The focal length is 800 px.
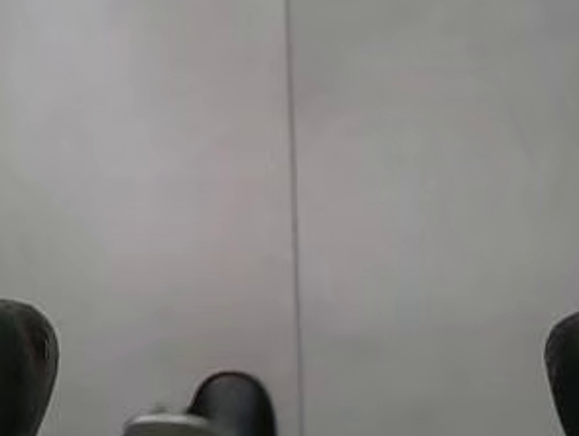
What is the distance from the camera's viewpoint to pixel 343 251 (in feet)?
2.12

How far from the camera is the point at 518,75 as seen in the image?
25.98 inches

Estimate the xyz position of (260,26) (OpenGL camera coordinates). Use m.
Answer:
(-0.024, 0.158, -0.663)

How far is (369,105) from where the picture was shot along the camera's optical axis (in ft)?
2.15

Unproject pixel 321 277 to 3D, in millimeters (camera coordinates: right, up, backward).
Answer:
(26, -48, -644)

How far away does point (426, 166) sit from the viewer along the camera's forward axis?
2.141 feet

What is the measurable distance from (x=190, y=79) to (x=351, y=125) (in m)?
0.14

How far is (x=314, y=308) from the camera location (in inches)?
25.26

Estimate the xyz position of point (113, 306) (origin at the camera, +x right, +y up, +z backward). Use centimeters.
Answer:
(-14.5, -7.3, -64.1)

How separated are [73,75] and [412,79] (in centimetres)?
28.1

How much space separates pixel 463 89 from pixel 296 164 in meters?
0.15

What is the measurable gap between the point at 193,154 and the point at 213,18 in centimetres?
11.5

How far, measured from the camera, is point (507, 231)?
25.51 inches

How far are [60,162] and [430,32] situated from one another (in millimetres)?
323

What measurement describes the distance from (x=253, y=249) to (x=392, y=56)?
0.20 meters

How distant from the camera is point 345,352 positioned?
2.094 feet

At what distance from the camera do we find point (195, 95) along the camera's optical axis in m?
0.66

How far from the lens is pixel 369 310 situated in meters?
0.64
